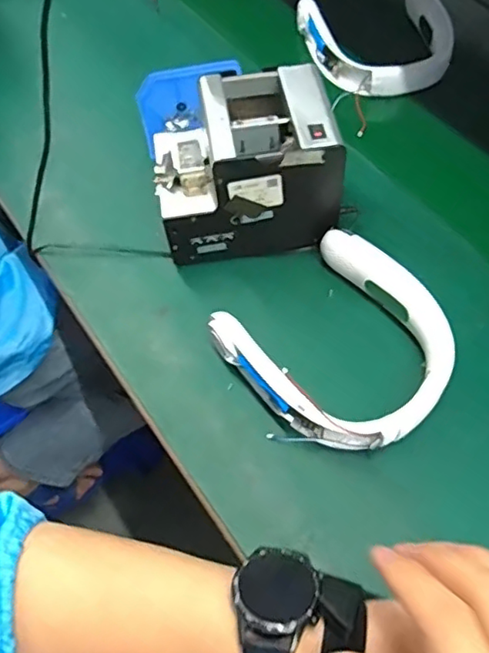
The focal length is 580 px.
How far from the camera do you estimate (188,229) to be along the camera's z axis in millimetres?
603

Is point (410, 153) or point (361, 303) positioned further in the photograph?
point (410, 153)

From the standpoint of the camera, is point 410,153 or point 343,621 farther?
point 410,153

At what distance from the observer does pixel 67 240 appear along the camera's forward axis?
2.290 ft

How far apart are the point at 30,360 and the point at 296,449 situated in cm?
43.5

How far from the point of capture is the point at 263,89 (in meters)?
0.607

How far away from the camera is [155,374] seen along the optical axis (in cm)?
57.8

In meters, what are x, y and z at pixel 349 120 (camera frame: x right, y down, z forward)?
(0.142, -0.278, 0.766)

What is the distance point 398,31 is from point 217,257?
1.719 meters

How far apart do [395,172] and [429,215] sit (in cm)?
30.1

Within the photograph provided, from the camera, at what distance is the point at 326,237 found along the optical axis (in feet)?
2.007

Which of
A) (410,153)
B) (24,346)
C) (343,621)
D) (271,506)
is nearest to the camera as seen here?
(343,621)

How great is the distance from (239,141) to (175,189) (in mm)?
82

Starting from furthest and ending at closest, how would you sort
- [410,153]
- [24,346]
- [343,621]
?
[410,153] > [24,346] > [343,621]

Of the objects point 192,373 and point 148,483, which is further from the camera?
point 148,483

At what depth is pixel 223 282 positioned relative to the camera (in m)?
0.631

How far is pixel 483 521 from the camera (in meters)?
0.598

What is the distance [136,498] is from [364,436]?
0.885m

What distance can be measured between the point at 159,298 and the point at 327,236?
0.189 metres

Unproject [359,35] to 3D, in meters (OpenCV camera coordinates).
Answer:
(0.411, -1.040, 2.016)

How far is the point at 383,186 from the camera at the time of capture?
0.633 m

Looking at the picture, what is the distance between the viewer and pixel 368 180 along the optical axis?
63.1 centimetres

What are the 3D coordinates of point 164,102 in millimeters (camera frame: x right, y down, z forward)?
(-101, -290, 752)
